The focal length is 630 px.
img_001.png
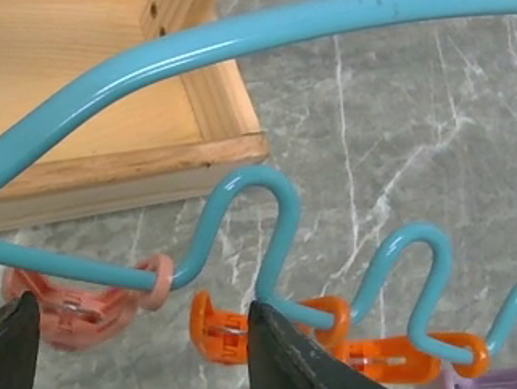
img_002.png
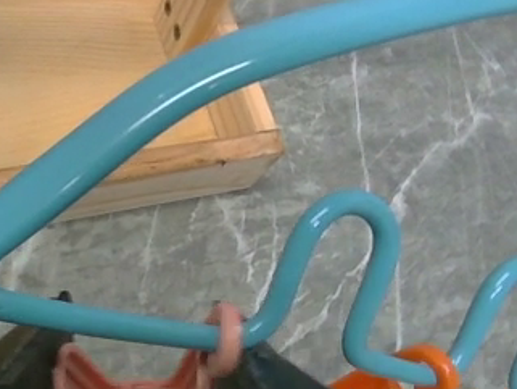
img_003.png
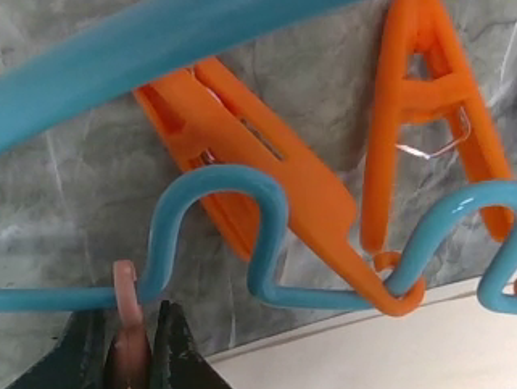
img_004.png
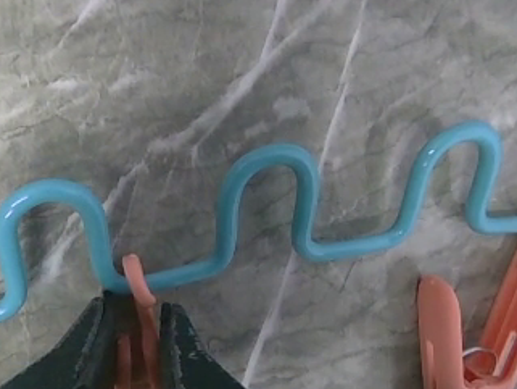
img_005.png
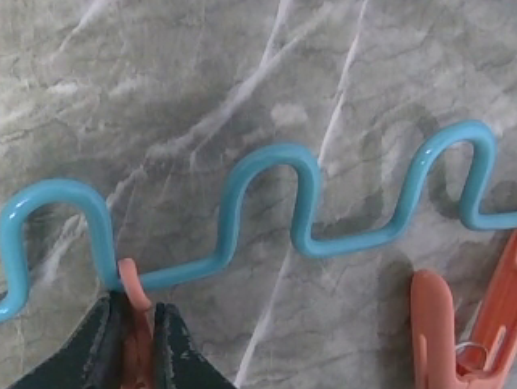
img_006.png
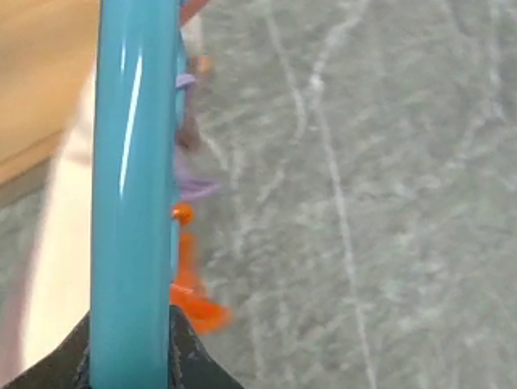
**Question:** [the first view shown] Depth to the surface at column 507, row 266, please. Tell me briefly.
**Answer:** Estimated at 0.535 m.

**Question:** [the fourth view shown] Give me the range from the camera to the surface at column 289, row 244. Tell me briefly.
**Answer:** Looks like 0.161 m.

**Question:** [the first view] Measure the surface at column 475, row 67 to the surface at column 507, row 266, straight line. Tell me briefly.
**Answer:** About 0.200 m apart.

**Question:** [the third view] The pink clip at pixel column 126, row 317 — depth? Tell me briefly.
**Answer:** I'd estimate 0.122 m.

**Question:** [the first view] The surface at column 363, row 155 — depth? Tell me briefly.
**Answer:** The surface at column 363, row 155 sits about 0.515 m away.

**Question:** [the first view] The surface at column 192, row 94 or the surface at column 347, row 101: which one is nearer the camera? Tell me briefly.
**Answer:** It looks like the surface at column 192, row 94 is nearer.

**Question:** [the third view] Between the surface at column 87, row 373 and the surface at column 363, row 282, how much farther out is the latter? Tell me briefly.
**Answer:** By about 0.049 m.

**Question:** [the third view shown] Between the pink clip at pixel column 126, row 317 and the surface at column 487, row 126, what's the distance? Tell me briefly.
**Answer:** Approximately 0.094 m.

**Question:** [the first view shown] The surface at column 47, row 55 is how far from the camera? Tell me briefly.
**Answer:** Close to 0.413 m.

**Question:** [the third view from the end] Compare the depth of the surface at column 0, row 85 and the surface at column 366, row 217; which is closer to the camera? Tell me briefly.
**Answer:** The surface at column 0, row 85 is in front.

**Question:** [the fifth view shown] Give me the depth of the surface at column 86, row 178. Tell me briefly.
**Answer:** Depth: 0.136 m.

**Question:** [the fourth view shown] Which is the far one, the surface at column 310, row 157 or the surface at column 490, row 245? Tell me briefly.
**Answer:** The surface at column 490, row 245 is deeper.

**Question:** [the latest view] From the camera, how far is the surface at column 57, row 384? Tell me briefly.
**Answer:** That's 0.088 m.

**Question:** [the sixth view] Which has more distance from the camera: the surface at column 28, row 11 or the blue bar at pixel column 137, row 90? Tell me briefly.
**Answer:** The surface at column 28, row 11 is deeper.

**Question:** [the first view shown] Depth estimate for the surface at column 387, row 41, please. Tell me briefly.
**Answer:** Estimated at 0.588 m.

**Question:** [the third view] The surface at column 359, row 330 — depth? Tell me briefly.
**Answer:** Approximately 0.176 m.

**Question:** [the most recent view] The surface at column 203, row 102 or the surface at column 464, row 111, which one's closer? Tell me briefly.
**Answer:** The surface at column 203, row 102 is nearer the lens.

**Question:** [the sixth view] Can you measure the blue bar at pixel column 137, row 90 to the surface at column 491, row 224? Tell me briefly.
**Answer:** 0.659 m or so.

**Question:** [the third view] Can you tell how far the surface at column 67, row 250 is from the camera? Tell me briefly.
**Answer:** 0.141 m or so.

